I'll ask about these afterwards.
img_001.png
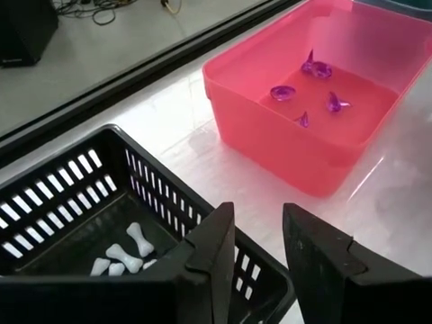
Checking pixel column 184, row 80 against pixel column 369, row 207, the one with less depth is pixel column 369, row 207.
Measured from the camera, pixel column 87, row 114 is 28.1 cm away.
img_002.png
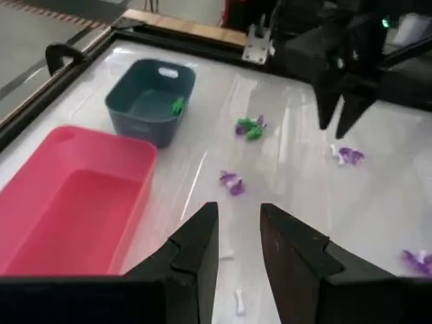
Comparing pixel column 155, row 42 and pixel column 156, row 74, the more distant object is pixel column 155, row 42.
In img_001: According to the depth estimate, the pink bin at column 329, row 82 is 29.6 cm from the camera.
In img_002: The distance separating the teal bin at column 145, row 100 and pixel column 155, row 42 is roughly 20.4 cm.
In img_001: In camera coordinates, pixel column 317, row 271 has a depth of 7.2 cm.
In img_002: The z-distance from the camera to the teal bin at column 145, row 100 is 49.6 cm.
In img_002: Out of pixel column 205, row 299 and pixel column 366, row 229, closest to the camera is pixel column 205, row 299.
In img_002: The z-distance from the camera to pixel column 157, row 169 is 40.4 cm.
